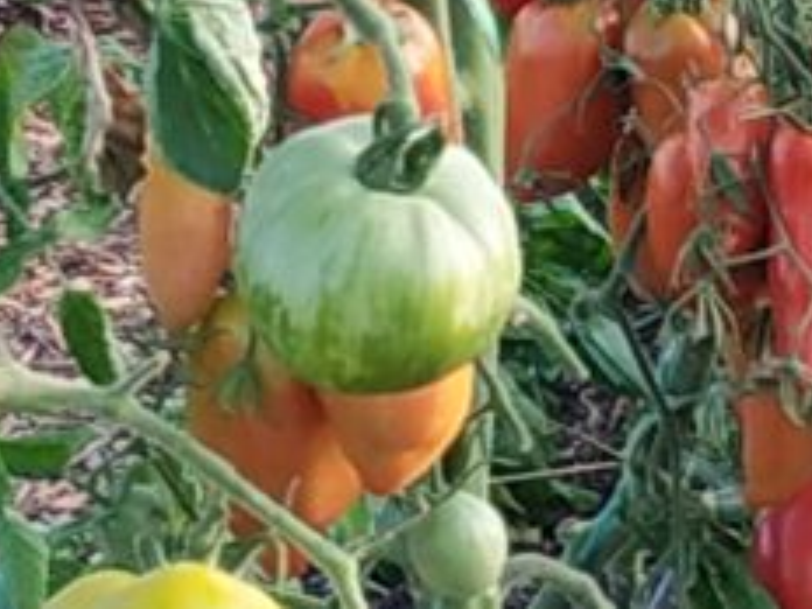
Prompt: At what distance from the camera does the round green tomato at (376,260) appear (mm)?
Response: 1306 mm

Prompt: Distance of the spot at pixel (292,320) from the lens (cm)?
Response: 131.2 cm

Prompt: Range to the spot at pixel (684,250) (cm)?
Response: 167.8 cm

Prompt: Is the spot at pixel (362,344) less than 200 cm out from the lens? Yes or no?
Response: Yes

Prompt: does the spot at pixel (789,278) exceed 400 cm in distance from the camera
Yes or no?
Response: No

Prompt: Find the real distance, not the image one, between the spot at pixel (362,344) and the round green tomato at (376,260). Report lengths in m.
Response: 0.023 m

